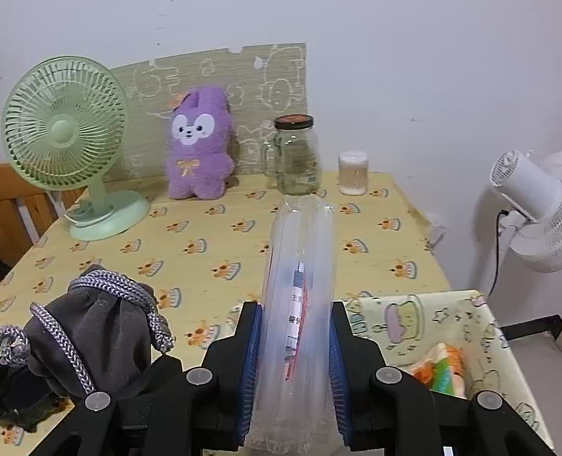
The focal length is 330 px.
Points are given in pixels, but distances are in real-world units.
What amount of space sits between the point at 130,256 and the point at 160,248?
52 millimetres

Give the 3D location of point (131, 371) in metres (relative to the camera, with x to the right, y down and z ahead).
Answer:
(-0.054, 0.051, 0.103)

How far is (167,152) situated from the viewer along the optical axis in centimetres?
71.4

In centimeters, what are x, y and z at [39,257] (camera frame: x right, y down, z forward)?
(-44.6, 5.4, 49.7)

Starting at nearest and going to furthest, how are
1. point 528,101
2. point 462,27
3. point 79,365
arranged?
point 79,365
point 462,27
point 528,101

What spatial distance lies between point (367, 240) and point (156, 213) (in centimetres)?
39.5

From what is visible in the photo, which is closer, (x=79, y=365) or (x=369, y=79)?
(x=79, y=365)

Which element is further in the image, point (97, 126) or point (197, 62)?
point (197, 62)

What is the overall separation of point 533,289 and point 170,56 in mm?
1291

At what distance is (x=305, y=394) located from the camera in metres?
0.103

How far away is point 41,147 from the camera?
0.401 m

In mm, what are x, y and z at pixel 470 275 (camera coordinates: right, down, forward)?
(563, 143, 873)

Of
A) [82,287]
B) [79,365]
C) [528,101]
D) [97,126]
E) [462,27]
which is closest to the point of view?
[79,365]

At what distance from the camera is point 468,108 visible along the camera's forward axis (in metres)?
0.634

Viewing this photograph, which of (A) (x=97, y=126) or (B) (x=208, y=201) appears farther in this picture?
(B) (x=208, y=201)

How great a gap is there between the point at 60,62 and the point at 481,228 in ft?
3.270

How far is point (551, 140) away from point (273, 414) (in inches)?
37.34

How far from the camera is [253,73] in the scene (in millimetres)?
627

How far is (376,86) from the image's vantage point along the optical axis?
24.79 inches

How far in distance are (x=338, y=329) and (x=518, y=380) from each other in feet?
0.516

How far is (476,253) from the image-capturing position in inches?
32.79

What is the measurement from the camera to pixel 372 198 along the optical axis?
59.9cm

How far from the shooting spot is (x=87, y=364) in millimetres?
90
